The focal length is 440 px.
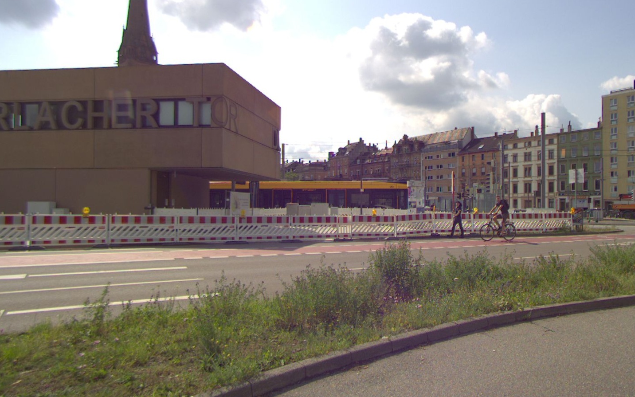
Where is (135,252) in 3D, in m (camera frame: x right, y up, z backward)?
(-4.75, -1.37, -12.01)

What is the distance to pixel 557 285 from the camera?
6.13m

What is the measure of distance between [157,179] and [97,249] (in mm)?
10134

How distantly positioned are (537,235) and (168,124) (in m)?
17.5

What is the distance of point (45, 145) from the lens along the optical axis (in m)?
22.2

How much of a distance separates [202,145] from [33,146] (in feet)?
28.0

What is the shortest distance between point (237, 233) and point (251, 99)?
9.86m

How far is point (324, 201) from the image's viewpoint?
2836 centimetres

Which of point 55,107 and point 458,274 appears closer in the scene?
point 458,274

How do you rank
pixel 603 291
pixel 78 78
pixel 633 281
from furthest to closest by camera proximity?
pixel 78 78, pixel 633 281, pixel 603 291

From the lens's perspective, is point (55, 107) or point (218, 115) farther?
point (55, 107)

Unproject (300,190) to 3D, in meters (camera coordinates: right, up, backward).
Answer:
(-1.27, 0.63, -35.47)

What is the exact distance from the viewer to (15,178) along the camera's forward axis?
890 inches

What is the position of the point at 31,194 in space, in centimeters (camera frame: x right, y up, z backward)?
(-1371, 15, -2246)

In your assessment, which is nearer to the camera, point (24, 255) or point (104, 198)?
point (24, 255)

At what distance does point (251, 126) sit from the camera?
80.3 ft

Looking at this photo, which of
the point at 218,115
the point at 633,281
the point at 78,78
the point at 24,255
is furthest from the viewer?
the point at 78,78

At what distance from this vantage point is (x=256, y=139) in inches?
1000

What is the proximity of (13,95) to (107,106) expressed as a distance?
4.94 metres

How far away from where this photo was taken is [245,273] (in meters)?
9.13

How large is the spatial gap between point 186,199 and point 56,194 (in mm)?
5907

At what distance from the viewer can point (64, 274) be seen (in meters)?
8.76

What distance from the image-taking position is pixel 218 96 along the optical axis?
67.3ft
